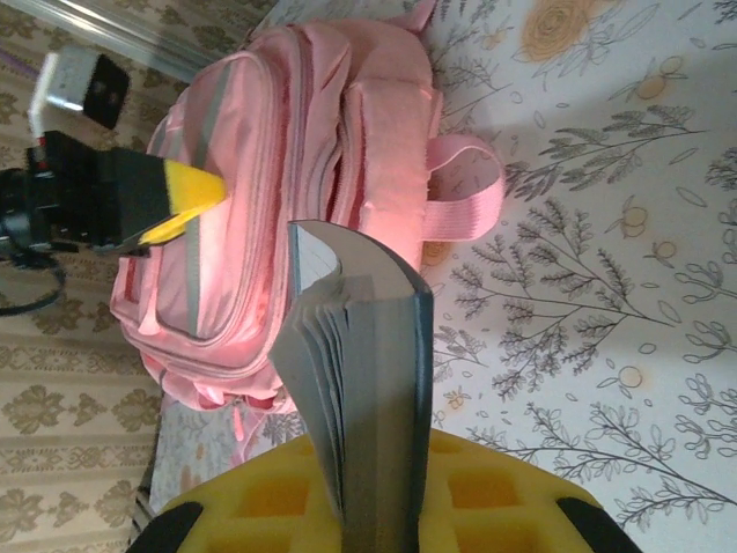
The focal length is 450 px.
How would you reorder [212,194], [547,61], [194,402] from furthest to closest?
[194,402] → [212,194] → [547,61]

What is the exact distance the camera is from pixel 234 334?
1.035 ft

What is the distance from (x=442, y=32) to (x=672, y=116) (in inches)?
7.35

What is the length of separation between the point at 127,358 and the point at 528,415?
2.271ft

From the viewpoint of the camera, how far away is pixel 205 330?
1.062 ft

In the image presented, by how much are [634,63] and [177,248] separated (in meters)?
0.323

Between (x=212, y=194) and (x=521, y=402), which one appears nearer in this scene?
(x=521, y=402)

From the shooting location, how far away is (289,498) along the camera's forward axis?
7.2 centimetres

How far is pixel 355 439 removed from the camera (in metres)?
0.060

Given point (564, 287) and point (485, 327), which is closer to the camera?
point (564, 287)

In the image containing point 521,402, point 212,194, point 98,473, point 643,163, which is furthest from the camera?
point 98,473

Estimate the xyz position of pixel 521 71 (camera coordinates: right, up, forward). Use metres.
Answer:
(0.089, 0.120, 0.261)

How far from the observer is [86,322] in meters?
0.695

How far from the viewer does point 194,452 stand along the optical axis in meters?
0.552

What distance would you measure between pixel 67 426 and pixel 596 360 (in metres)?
0.746

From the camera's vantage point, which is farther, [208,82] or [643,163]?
[208,82]

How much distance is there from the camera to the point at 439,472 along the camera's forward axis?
71 millimetres

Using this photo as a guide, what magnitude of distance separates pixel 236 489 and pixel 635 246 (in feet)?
0.628

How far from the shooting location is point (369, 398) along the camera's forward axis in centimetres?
6.1

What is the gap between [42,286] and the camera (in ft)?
2.179

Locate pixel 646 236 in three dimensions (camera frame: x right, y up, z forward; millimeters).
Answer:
(120, 17, 192)

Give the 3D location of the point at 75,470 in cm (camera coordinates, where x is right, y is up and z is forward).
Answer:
(-43.7, -28.9, 67.0)

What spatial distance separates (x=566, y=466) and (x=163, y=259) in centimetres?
33.6
